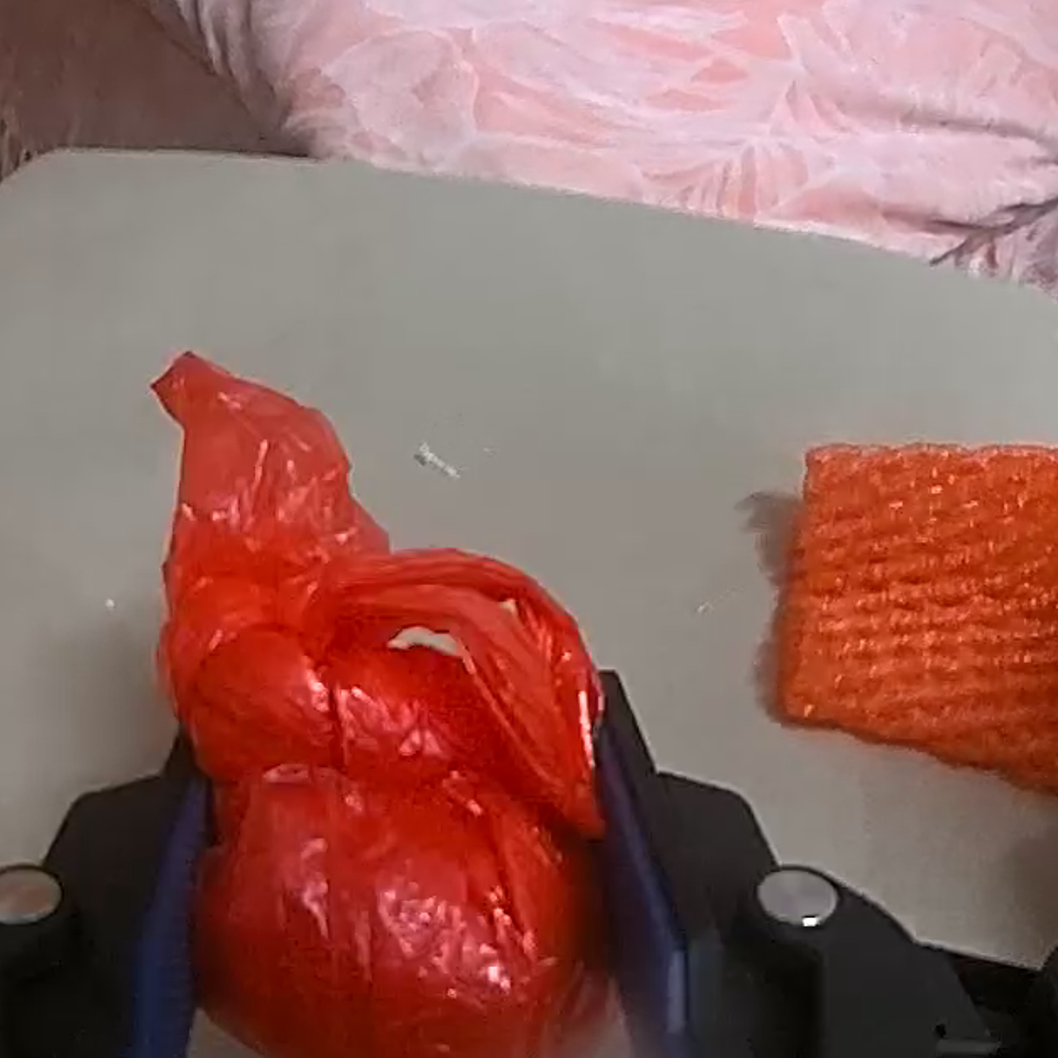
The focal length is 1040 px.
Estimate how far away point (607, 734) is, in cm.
10.3
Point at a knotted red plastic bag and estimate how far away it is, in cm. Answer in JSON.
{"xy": [398, 896], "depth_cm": 8.5}
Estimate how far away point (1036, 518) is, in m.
0.175
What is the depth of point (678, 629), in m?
0.199
